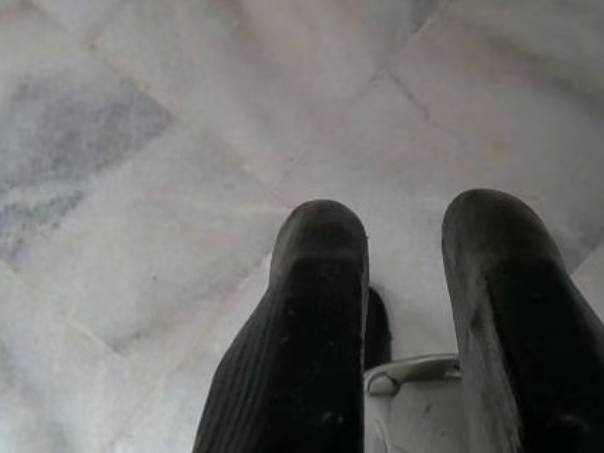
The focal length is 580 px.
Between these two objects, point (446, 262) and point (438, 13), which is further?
point (438, 13)

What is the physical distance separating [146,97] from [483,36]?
0.39 metres

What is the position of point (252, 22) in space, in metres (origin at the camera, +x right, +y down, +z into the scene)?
(-0.055, -0.232, 0.653)

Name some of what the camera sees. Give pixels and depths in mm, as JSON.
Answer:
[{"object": "pale marble floor tiles", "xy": [77, 117], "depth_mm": 668}]

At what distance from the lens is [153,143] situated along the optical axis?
2.168 feet

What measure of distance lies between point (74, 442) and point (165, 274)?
204 millimetres

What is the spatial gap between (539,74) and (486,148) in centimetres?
10.6

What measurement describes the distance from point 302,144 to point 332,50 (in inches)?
4.41

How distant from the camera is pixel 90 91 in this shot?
2.189ft

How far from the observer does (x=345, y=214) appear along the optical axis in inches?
4.12

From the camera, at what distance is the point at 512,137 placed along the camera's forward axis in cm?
62.6

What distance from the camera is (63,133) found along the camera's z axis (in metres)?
0.67

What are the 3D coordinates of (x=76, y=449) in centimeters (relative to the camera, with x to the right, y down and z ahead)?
(-24.1, 23.9, 66.3)

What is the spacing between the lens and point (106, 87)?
0.67 metres

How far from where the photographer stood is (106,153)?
2.182ft

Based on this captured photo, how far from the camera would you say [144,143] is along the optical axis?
0.66 meters
